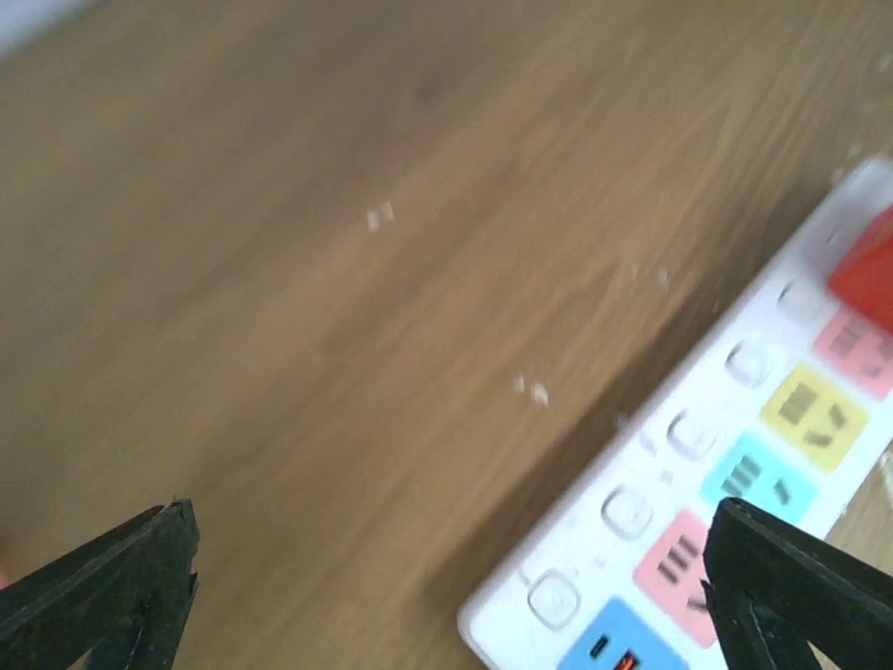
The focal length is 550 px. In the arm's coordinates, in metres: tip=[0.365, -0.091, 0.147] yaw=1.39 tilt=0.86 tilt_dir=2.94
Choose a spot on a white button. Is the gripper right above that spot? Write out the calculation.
White button: pixel (553, 599)
Spot straight below the gripper: (442, 561)
Offset right in the image ≈ 0.038 m
Offset up in the image ≈ -0.013 m
Image right, in the arm's axes = (cos(yaw), sin(yaw)) = (cos(1.39), sin(1.39)) = (0.180, 0.984)
Image up, in the arm's axes = (-sin(yaw), cos(yaw)) = (-0.984, 0.180)
Move = offset right * image right + offset up * image up = 0.038 * (0.180, 0.984) + (-0.013) * (-0.984, 0.180) = (0.020, 0.035) m
Goal = tip + move = (0.365, -0.091) + (0.020, 0.035) = (0.385, -0.056) m
Distance to move = sqrt(0.020^2 + 0.035^2) = 0.040 m
Lined up (within 0.02 m)? 0.040 >= 0.02, so no
